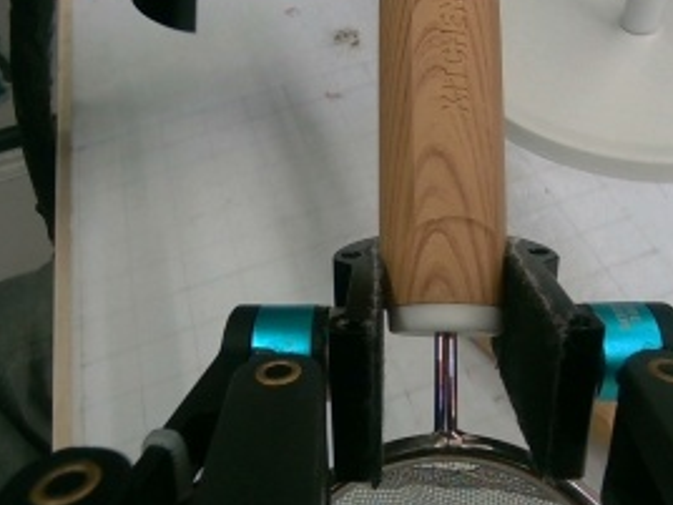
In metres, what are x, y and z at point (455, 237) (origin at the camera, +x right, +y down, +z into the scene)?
(0.022, -0.003, 0.099)

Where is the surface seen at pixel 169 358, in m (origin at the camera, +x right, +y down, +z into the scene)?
(-0.066, 0.042, 0.223)

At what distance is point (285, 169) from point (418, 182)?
18.3 centimetres

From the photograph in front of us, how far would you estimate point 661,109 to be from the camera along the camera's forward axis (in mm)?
244

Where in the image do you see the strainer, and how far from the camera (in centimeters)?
(443, 139), 10.0 centimeters

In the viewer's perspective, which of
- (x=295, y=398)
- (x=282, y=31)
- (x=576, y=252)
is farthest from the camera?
(x=282, y=31)

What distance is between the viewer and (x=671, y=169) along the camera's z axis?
0.742 ft

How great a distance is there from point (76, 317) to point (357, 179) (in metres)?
0.139

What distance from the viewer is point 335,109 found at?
29.8 centimetres

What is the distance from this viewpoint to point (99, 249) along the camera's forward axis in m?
0.265

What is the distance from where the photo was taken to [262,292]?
0.767 feet

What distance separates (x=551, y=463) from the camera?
7.9 cm

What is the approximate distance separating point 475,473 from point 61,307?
0.701 ft

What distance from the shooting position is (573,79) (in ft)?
0.876

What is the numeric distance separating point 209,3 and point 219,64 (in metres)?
0.076

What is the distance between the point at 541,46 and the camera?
0.286 metres

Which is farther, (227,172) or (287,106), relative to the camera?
(287,106)

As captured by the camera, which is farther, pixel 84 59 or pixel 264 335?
pixel 84 59
